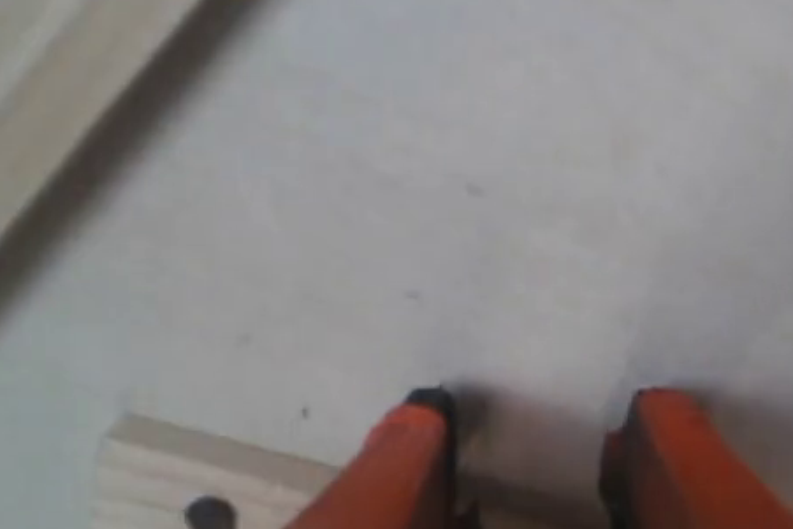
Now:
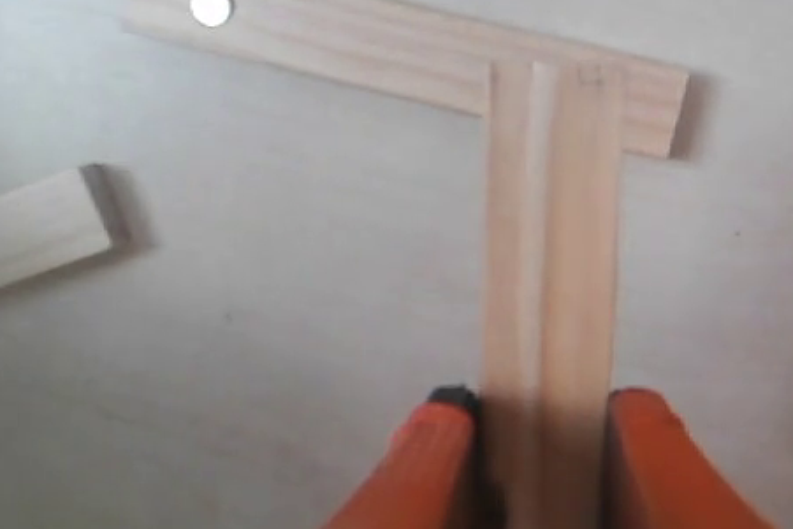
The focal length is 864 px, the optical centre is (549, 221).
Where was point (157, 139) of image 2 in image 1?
out of view
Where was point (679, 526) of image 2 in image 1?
on the gripper
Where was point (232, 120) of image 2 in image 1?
out of view
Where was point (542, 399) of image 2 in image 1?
moved
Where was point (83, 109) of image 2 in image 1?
out of view
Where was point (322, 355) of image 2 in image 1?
out of view
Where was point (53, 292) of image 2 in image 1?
out of view
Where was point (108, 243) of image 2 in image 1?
out of view
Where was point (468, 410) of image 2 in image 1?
on the gripper
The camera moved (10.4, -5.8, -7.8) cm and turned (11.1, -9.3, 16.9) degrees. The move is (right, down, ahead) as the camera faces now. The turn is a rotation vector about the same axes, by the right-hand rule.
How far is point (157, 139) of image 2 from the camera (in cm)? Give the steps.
In image 1: out of view, so can't triangulate
Depth by eye ~ 17.9 cm
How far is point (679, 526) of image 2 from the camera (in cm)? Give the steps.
In image 1: it moves with the camera, so can't triangulate
Depth by eye ~ 7.6 cm
